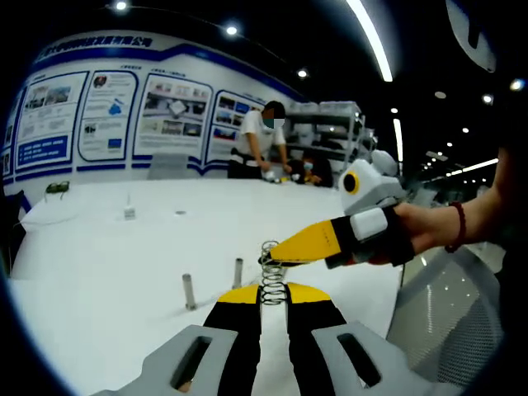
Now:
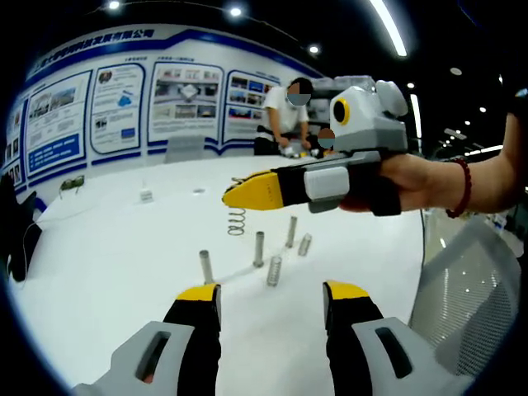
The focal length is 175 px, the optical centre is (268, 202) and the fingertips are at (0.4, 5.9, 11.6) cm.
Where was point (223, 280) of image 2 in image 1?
[205, 303]
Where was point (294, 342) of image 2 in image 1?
[280, 357]
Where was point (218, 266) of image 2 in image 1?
[199, 290]
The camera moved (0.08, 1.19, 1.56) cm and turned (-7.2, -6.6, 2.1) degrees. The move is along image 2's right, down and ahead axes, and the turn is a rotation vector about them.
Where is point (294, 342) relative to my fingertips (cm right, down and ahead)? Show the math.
Match in image 1: (280, 357)
Lens distortion: too large to triangulate
Depth ≈ 14.0 cm
Right of the camera ≈ 2.7 cm
Down from the camera ≈ 14.9 cm
Offset = (right, down, depth) − fingertips = (2.7, 14.9, 14.0) − (0.4, 5.9, 11.6) = (2.3, 9.0, 2.4) cm
Between the fingers? no
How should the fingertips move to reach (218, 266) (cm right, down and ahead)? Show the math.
Match in image 1: (199, 290)
Lens distortion: too large to triangulate
Depth ≈ 24.4 cm
Right of the camera ≈ -7.6 cm
Down from the camera ≈ 9.7 cm
Offset = (right, down, depth) − fingertips = (-7.6, 9.7, 24.4) − (0.4, 5.9, 11.6) = (-8.0, 3.8, 12.8) cm
Between the fingers? no
